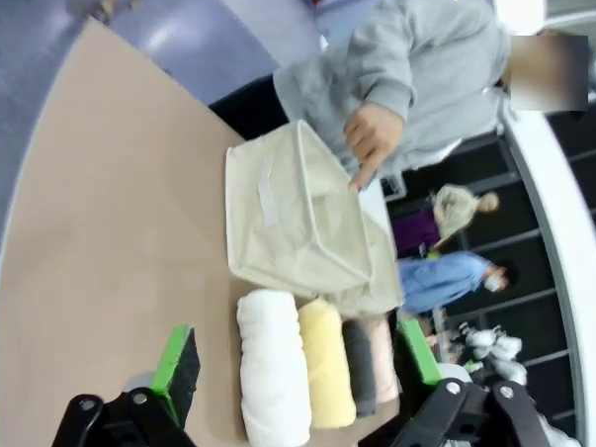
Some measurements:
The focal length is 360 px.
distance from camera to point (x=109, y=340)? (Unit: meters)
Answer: roughly 0.29 meters
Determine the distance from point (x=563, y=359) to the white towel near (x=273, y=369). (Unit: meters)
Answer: roughly 4.33 meters
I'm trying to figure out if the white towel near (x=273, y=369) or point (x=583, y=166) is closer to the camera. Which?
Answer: the white towel near (x=273, y=369)
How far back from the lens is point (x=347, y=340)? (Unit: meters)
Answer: roughly 0.72 meters
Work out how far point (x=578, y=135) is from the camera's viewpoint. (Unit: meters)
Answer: roughly 3.51 meters
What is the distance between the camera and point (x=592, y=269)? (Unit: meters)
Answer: roughly 3.04 meters
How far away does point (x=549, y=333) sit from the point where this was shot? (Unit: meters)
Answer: roughly 3.27 meters
